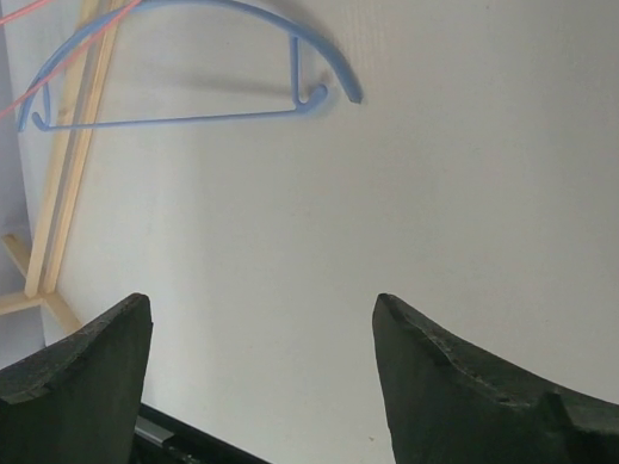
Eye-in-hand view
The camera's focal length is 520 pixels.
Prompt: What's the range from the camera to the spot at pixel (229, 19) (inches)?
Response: 17.8 inches

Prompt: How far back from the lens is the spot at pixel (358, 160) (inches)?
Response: 15.8 inches

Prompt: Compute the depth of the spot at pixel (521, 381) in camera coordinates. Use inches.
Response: 3.4 inches

